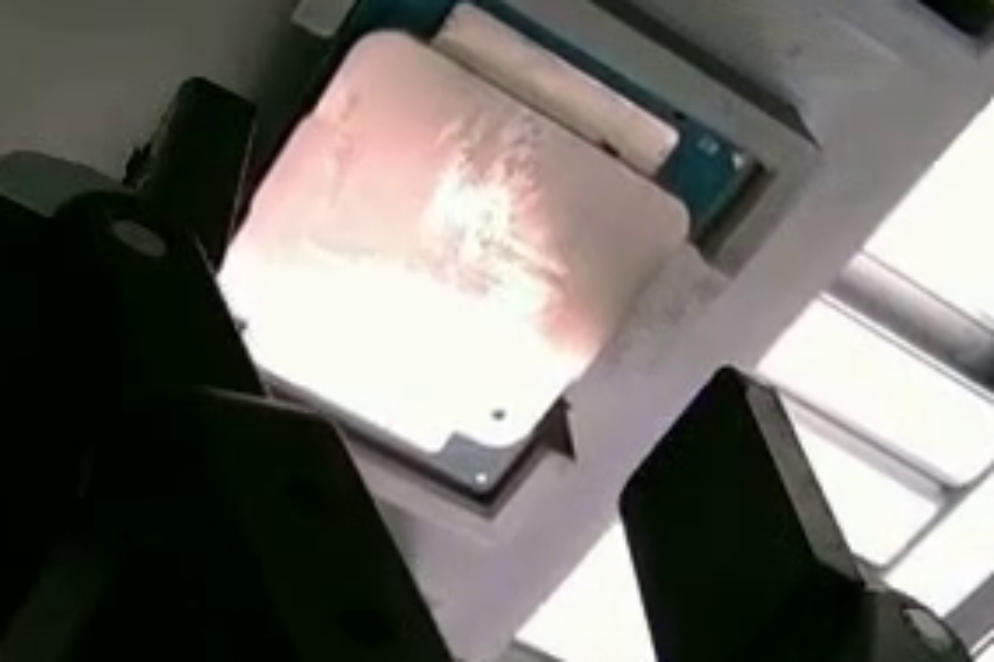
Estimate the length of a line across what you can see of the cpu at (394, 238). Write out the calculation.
True size ≈ 4.3 cm
Edges: (274, 165), (594, 359)
Size in pixels = √((594 - 274)² + (359 - 165)²) = 374 px
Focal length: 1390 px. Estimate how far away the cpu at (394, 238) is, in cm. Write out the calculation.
Depth = focal length · true size / size in pixels = 1390 · 4.3 / 374 = 16.0 cm
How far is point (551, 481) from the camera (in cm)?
18.8
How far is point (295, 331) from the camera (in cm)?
15.9
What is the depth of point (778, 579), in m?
0.13
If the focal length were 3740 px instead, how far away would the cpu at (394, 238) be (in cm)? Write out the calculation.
Depth = focal length · true size / size in pixels = 3740 · 4.3 / 374 = 43.0 cm
